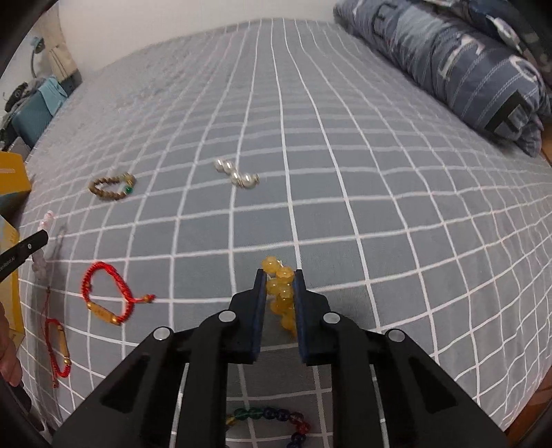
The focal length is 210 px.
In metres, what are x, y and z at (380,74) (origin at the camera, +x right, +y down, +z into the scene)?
(0.247, -0.377, 0.394)

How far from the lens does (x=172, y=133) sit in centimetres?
25.5

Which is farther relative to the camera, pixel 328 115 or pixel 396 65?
pixel 396 65

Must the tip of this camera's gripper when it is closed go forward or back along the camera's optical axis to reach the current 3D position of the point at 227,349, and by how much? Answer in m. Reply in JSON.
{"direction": "back", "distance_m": 0.069}

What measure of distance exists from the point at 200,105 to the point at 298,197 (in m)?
0.260

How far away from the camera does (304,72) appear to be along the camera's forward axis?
0.375 m

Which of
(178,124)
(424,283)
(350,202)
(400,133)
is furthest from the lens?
(178,124)

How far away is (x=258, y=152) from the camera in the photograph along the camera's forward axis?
21.7 centimetres

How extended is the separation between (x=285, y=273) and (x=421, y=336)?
12.1cm

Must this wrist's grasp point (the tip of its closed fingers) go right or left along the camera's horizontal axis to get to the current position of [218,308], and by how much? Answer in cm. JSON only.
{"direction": "left", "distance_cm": 4.5}

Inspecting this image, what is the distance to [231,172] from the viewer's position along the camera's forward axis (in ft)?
0.644

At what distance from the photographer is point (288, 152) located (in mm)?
215

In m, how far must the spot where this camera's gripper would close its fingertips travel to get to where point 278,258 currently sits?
0.028

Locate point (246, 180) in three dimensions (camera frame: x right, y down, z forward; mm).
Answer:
(-31, -40, 187)

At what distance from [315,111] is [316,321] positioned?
27.9 centimetres

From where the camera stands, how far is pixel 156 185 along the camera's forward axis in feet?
0.645

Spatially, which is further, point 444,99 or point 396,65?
point 396,65

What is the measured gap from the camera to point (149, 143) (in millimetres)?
247

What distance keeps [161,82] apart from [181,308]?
0.580 meters

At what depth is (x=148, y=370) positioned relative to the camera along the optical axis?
1.64 inches

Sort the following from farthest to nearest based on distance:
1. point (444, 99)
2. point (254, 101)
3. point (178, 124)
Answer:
point (444, 99) > point (254, 101) > point (178, 124)

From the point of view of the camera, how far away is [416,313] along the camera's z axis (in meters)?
0.129

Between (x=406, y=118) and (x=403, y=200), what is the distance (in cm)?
19.4

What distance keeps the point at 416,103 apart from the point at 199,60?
2.010 ft

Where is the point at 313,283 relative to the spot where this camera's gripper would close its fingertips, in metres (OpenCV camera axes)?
(0.021, 0.005, 0.016)

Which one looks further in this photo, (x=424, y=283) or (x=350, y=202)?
(x=350, y=202)

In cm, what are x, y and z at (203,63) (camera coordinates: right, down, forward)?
(-22.7, -46.9, 45.4)
